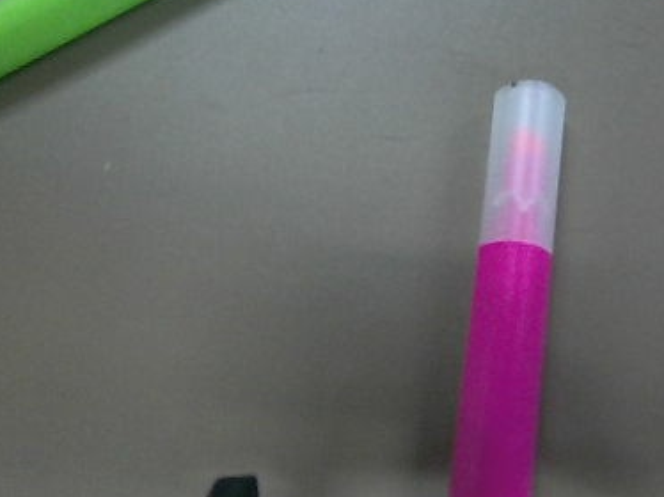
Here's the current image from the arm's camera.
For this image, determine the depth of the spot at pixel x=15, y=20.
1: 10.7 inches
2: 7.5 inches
2
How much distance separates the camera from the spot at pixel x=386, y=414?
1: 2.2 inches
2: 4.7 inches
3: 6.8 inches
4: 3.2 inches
3
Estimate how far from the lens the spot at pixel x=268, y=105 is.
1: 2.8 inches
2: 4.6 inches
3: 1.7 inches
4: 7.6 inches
4
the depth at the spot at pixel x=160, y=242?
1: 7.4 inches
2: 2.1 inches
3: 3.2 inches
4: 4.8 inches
1
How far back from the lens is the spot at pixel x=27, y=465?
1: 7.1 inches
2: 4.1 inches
1
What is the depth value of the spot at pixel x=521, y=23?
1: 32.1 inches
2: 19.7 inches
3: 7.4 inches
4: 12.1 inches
3
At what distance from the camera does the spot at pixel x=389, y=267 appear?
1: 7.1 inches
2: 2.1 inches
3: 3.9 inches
1
